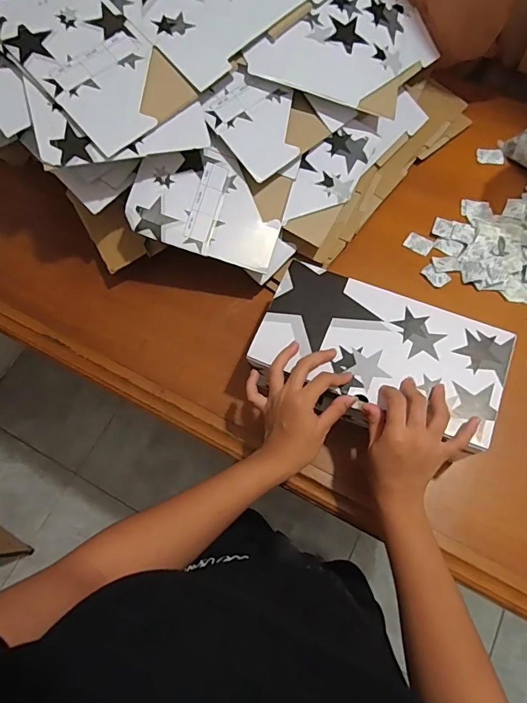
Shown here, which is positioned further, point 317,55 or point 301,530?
point 301,530

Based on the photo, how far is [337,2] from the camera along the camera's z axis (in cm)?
62.5

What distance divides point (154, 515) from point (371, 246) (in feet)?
1.612

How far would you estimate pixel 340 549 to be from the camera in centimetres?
122.6

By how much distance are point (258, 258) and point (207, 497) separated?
0.330m

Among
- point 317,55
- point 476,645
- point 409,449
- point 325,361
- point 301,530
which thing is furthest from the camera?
point 301,530

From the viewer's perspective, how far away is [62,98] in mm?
529

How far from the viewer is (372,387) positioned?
1.632ft

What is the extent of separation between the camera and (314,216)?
0.629 metres

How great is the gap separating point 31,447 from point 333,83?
1.308 meters

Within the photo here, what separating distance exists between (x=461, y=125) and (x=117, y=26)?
0.560 m

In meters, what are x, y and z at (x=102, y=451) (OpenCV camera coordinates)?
(-0.504, 0.313, 1.389)

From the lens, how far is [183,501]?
1.361 ft

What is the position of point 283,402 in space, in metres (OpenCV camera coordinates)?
(0.021, 0.054, 0.476)

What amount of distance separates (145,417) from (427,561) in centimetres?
111.7

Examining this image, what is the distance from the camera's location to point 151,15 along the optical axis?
0.565 metres

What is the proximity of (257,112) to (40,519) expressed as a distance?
4.040 ft

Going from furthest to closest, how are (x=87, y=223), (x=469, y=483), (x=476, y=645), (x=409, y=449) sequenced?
(x=87, y=223)
(x=469, y=483)
(x=409, y=449)
(x=476, y=645)

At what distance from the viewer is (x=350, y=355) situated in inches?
20.30

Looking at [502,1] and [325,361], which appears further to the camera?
[502,1]

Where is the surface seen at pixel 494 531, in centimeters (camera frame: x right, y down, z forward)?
(27.7, 21.7, 53.2)

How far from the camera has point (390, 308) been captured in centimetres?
53.6
